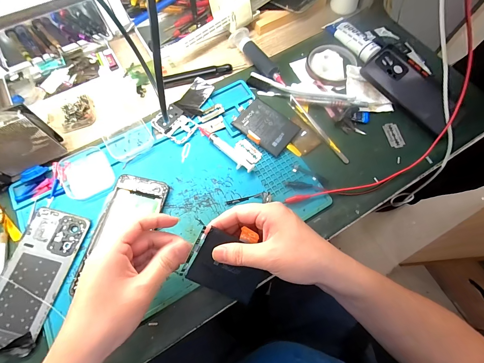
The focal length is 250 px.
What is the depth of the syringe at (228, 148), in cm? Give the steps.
Edges: (197, 127), (252, 170)
Physical size parallel to the image plane ~ 10.3 cm
Size in pixels = sqrt((252 - 197)**2 + (170 - 127)**2) = 70 px
Depth = focal length * physical size / size in pixels = 250 * 10.3 / 70 = 36.8 cm
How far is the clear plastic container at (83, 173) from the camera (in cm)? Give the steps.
Edges: (61, 184), (109, 162)
Physical size parallel to the image plane ~ 7.5 cm
Size in pixels = sqrt((109 - 61)**2 + (184 - 162)**2) = 53 px
Depth = focal length * physical size / size in pixels = 250 * 7.5 / 53 = 35.4 cm
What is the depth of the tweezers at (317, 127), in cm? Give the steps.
Edges: (289, 98), (348, 164)
Physical size parallel to the image plane ~ 13.5 cm
Size in pixels = sqrt((348 - 289)**2 + (164 - 98)**2) = 89 px
Depth = focal length * physical size / size in pixels = 250 * 13.5 / 89 = 37.9 cm
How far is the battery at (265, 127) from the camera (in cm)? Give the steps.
Edges: (243, 110), (288, 143)
Physical size parallel to the image plane ~ 8.6 cm
Size in pixels = sqrt((288 - 243)**2 + (143 - 110)**2) = 56 px
Depth = focal length * physical size / size in pixels = 250 * 8.6 / 56 = 38.4 cm
